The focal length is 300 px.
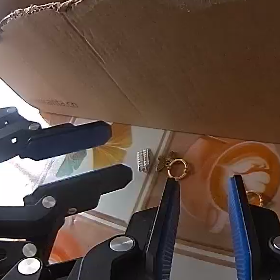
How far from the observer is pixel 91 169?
0.690ft

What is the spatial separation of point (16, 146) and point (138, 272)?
0.395ft

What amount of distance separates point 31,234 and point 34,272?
0.188 feet

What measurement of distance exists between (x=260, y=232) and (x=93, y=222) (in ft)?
0.407

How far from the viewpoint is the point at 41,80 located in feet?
0.686

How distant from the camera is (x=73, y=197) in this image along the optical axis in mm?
147

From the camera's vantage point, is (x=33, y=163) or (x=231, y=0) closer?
(x=231, y=0)

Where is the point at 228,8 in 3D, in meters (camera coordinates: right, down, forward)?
(0.027, -0.041, 0.084)

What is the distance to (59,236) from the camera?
0.193 metres

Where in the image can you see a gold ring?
(255, 197)

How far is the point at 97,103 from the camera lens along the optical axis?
20.2 cm

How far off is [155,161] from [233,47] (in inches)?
3.99

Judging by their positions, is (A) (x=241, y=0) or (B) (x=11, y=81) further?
(B) (x=11, y=81)

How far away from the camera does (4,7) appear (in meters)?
0.242

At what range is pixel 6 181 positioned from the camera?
0.258 m

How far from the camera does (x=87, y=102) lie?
208 millimetres

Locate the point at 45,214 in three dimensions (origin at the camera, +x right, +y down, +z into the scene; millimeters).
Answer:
(-45, 34, 131)

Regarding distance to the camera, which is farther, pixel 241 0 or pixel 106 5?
pixel 106 5

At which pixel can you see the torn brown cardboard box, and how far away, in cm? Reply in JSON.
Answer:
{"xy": [221, 48], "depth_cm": 10.3}
